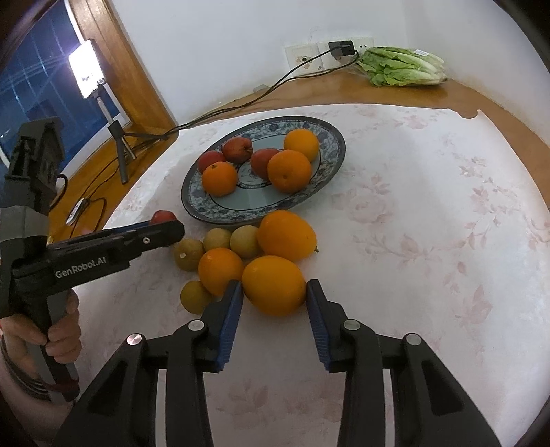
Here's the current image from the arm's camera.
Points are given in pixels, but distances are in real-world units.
- dist the spot at <157, 103> to the spot at <432, 302>: 608 millimeters
- extra depth of the spot at <251, 83> over the spot at <432, 302>: 343 millimeters
- the spot at <445, 277> observed depth: 102 millimeters
- viewer distance to the spot at <386, 325>: 102 millimeters
- closer: the spot at <157, 103> or the spot at <398, 211>: the spot at <398, 211>
- depth at the spot at <325, 79>: 387 millimeters
